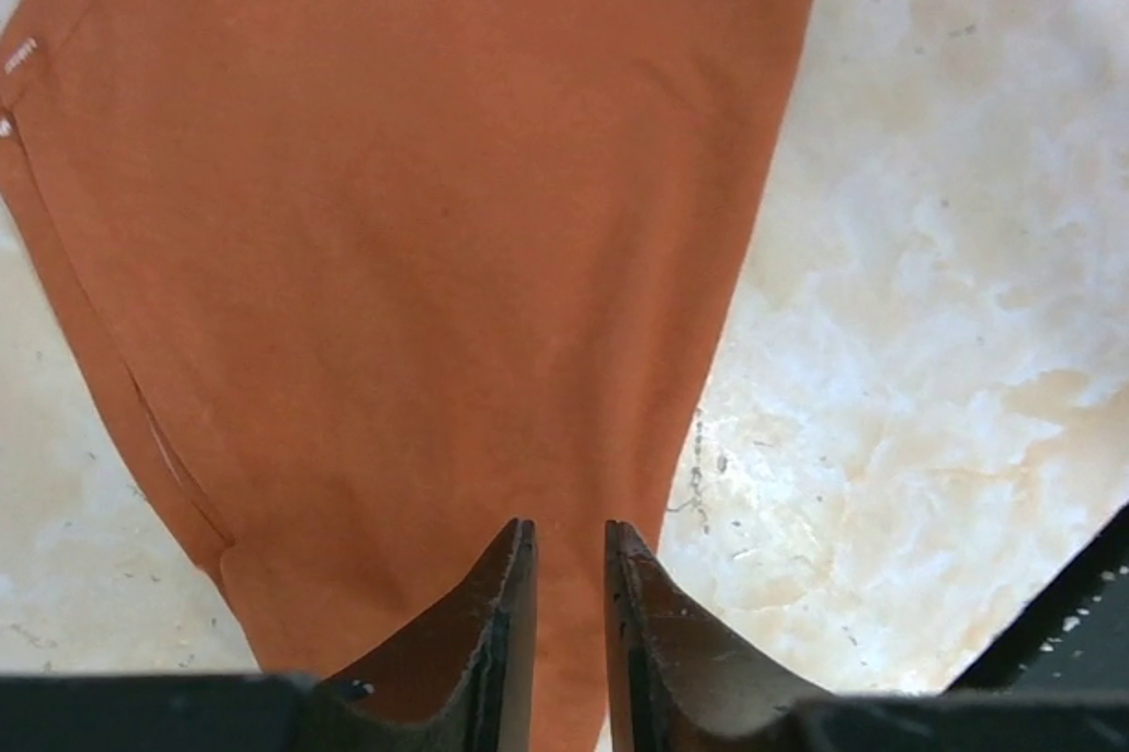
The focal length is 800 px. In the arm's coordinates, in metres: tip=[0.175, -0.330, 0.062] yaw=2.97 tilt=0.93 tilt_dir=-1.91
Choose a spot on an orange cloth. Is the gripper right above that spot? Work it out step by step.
Orange cloth: at (385, 214)
Going straight down, the gripper lands at: (524, 525)
Error right in the image: about -0.035 m
Error up in the image: about 0.074 m
Image right, in the arm's axes = (cos(yaw), sin(yaw)) = (cos(2.97), sin(2.97)) = (-0.985, 0.171)
Image up, in the arm's axes = (-sin(yaw), cos(yaw)) = (-0.171, -0.985)
Move = error right * image right + error up * image up = -0.035 * (-0.985, 0.171) + 0.074 * (-0.171, -0.985) = (0.022, -0.079) m
Target = tip + move = (0.175, -0.330) + (0.022, -0.079) = (0.197, -0.409) m
Distance to move = sqrt(0.022^2 + (-0.079)^2) = 0.082 m
Lined up (within 0.02 m)? 0.082 >= 0.02, so no
